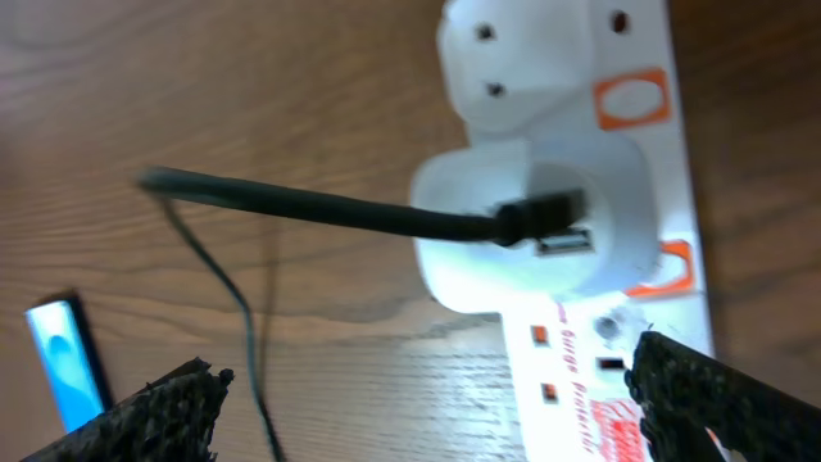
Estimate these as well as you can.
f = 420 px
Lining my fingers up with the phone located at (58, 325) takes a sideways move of 28.5 cm left.
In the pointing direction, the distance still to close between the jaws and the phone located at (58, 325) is 19.8 cm.
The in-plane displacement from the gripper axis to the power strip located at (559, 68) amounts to 4.7 cm right and 6.3 cm up.
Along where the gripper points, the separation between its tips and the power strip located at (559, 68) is 6.6 cm.
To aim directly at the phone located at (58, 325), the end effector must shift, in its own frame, down.
